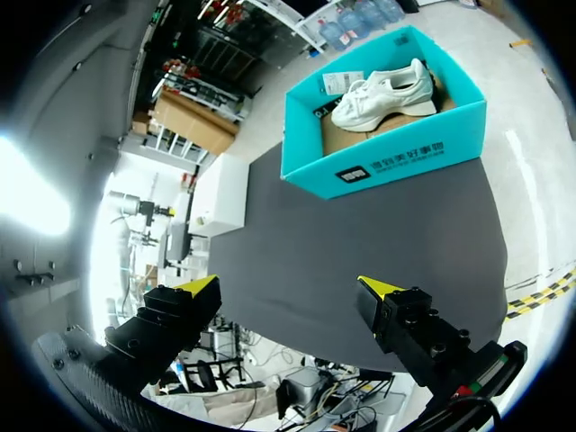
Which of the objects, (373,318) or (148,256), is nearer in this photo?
(373,318)

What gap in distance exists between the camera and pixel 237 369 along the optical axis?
1673 mm

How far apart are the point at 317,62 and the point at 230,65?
2759mm

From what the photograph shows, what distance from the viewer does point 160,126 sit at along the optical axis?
3.349 metres

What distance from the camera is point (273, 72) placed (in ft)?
9.823

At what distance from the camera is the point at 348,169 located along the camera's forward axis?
1.089 ft

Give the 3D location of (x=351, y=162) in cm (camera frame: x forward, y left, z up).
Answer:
(30.9, -10.9, 8.5)

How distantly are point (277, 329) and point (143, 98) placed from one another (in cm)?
534.9

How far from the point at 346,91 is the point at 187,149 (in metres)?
4.928

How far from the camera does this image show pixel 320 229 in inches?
18.85

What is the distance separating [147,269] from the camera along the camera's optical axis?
3.314 metres

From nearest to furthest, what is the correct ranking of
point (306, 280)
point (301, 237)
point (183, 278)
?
point (306, 280) → point (301, 237) → point (183, 278)

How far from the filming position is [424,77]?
0.742 ft

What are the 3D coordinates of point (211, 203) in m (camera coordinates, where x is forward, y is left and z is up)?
(0.726, 0.313, 0.032)

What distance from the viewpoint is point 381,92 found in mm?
307

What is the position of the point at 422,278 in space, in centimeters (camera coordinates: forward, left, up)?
(27.1, -24.6, -12.3)

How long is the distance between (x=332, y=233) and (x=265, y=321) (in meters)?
0.365

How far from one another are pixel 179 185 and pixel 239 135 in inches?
96.14

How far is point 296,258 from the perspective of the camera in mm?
514

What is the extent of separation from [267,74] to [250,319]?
412.3 centimetres

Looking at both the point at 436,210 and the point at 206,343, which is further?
the point at 206,343

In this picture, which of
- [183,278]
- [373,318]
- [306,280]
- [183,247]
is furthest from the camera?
[183,278]

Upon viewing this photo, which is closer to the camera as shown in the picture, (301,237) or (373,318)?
(373,318)
